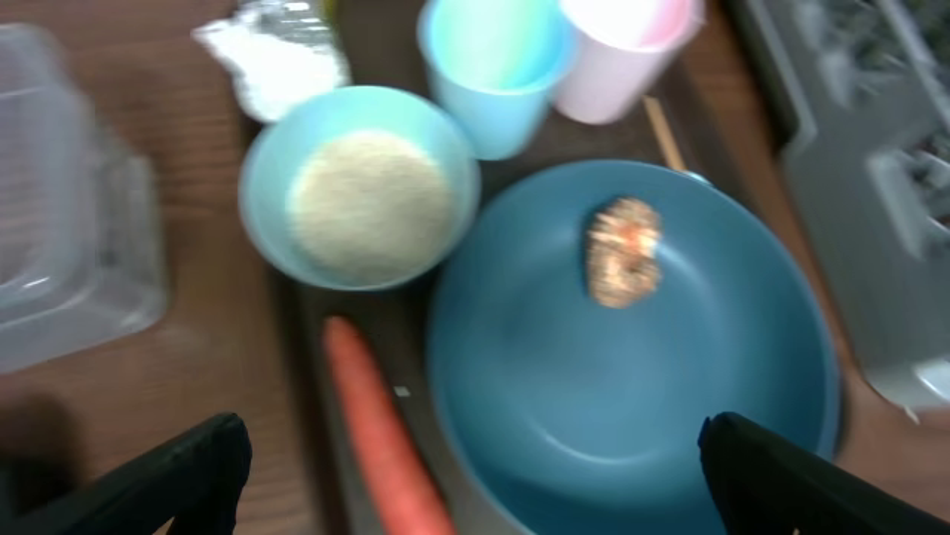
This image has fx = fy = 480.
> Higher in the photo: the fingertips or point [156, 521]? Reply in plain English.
The fingertips are higher in the photo.
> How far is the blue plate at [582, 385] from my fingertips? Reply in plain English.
Close to 7.5 in.
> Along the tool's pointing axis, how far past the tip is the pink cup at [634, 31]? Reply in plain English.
Looks like 10.3 in.
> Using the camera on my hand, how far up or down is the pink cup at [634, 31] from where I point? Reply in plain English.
You need 2.9 in up.
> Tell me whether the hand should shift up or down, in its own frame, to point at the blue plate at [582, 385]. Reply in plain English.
Go down.
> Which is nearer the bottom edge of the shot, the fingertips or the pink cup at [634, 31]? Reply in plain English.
The fingertips are closer to the bottom edge than the pink cup at [634, 31].
